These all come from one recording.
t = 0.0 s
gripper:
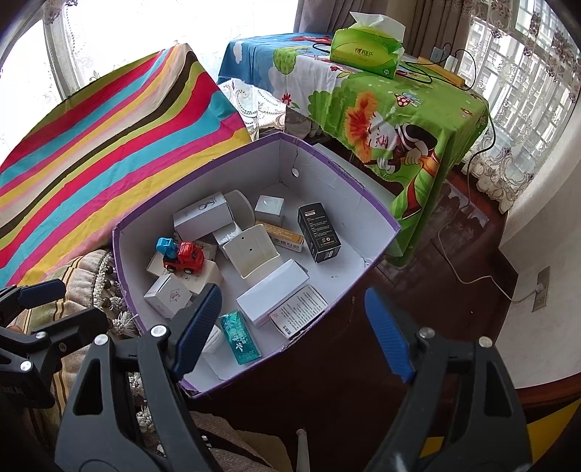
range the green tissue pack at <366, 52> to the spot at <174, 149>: 397 millimeters
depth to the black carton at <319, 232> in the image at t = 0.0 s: 332 millimeters
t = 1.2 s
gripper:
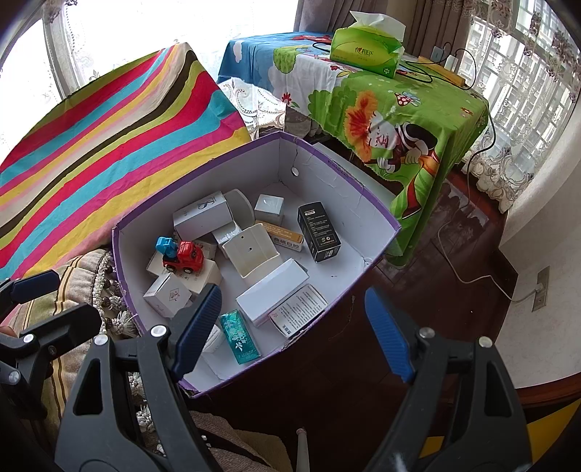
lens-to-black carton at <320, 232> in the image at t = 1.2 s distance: 331 millimeters
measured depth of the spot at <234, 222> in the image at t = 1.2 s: 324 millimeters
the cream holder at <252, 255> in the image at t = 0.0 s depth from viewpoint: 314 millimeters
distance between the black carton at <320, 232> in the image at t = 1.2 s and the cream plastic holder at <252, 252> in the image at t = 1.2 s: 103 millimeters
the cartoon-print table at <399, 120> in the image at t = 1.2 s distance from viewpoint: 298 millimeters
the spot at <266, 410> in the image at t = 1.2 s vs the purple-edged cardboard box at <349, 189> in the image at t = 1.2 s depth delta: 282 millimeters
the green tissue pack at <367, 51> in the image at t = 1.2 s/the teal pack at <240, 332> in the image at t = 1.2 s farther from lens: the green tissue pack
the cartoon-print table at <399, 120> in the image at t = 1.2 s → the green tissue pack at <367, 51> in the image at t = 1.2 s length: 166 millimeters
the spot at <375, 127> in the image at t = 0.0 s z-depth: 344 millimeters
